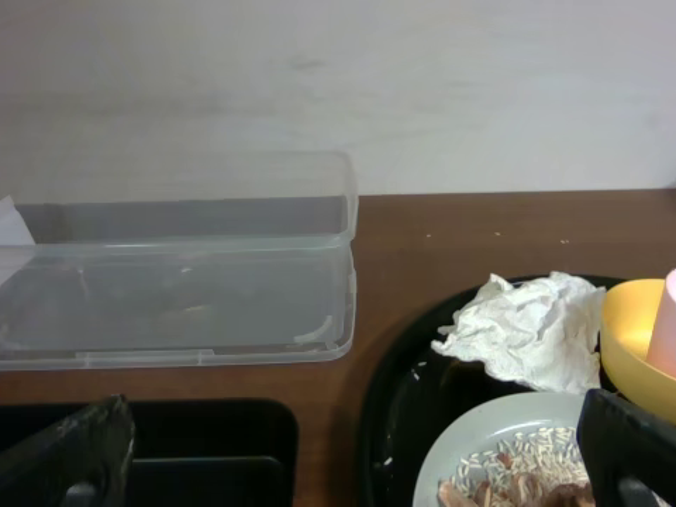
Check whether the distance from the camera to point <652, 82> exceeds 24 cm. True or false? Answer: True.
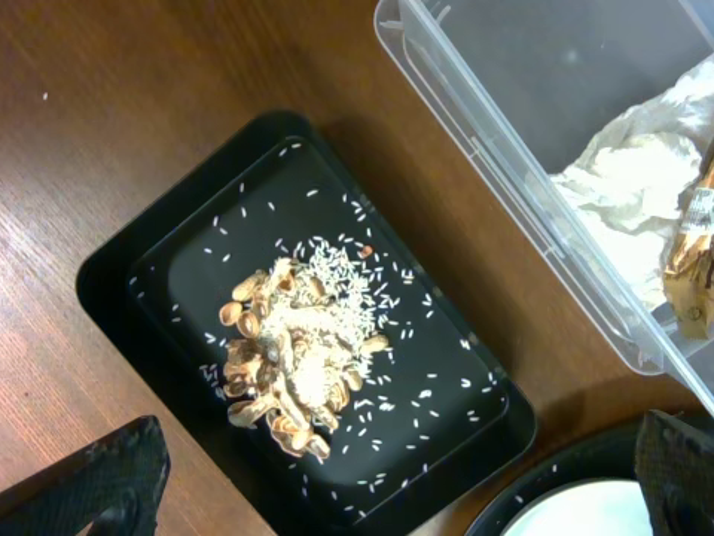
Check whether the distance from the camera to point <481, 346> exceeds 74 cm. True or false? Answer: False.
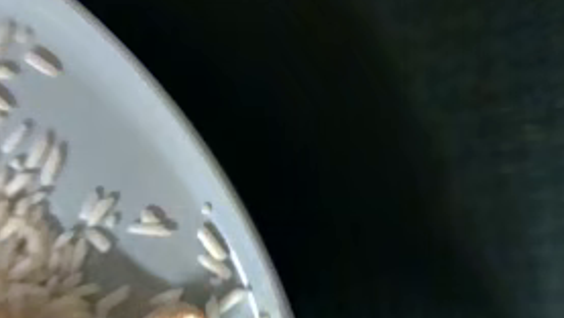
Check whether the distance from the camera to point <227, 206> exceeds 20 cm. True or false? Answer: False.
